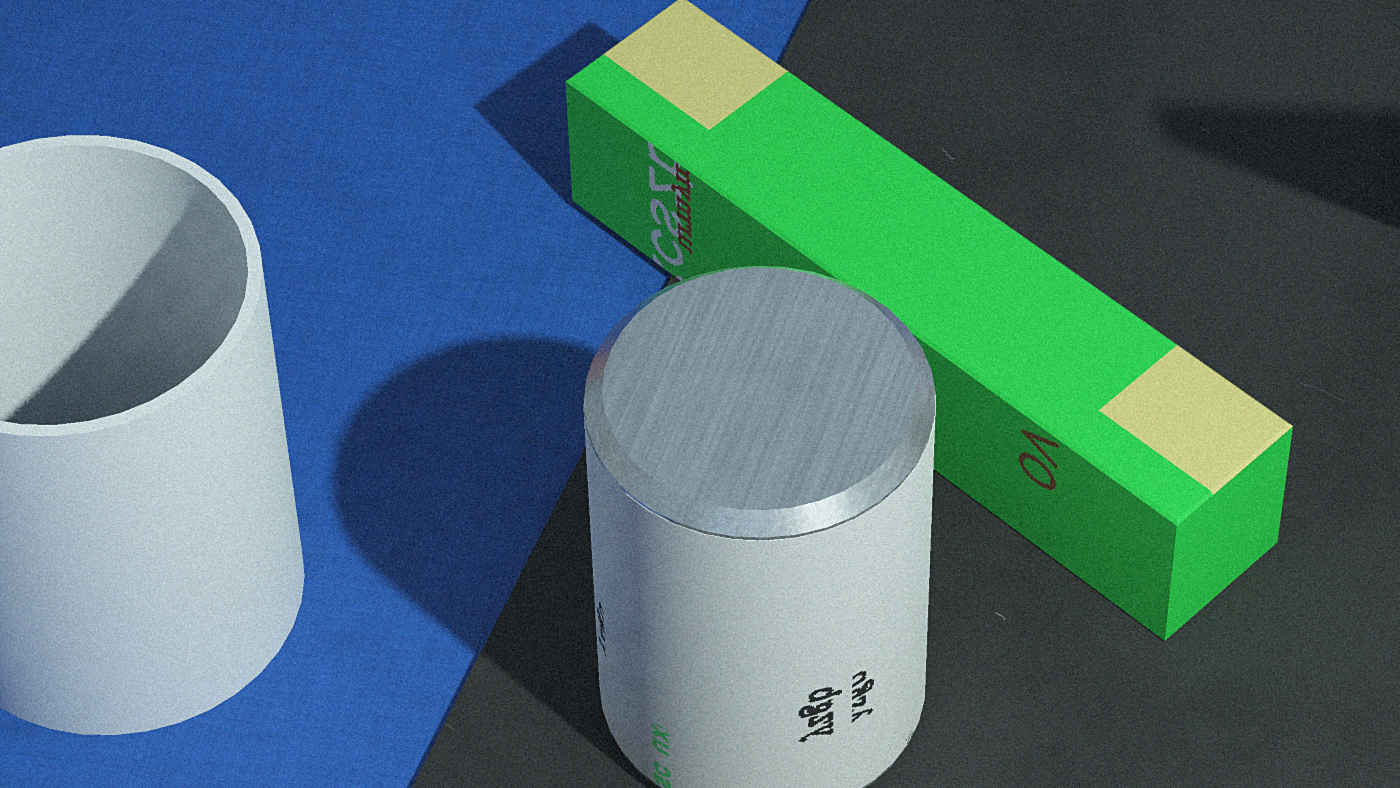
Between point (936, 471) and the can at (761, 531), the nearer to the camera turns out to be the can at (761, 531).
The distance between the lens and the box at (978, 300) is 105 centimetres.
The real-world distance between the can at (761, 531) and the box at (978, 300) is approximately 14 centimetres.
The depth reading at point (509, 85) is 116 centimetres.
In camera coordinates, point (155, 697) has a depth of 102 centimetres.
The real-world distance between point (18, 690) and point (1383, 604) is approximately 31 centimetres.
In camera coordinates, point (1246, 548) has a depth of 104 centimetres.
